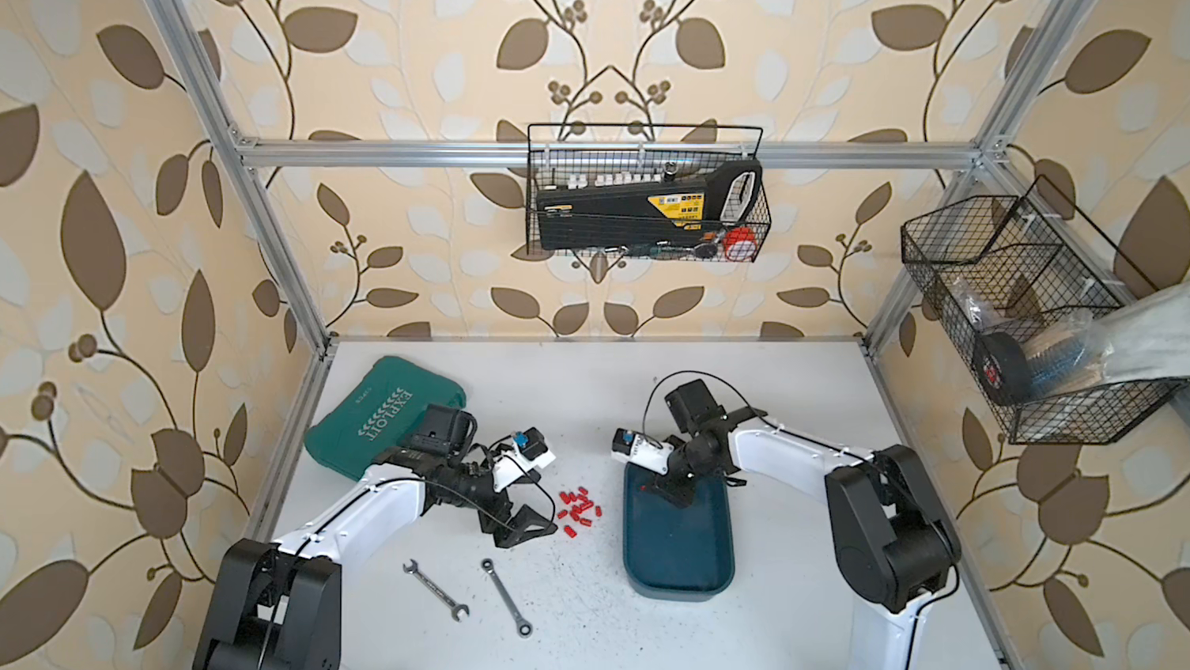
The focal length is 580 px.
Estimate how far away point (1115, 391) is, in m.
0.623
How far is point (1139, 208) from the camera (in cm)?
69.7
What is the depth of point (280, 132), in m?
0.926
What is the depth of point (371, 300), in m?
1.200
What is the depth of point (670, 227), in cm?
86.4
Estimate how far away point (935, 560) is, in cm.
53.0
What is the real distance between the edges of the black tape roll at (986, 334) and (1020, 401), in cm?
8.5
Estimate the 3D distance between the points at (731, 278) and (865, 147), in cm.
30.9
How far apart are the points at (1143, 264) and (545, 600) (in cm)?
86.8
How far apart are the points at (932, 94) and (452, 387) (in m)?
0.906
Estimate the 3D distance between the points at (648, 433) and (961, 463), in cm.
58.0
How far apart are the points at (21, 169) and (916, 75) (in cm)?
113.0
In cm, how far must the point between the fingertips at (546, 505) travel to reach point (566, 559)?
13.5
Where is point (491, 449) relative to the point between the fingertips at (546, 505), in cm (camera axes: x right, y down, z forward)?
-7.0, -8.8, -8.8
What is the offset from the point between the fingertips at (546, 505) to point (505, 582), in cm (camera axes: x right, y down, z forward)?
-6.5, 13.1, 5.8
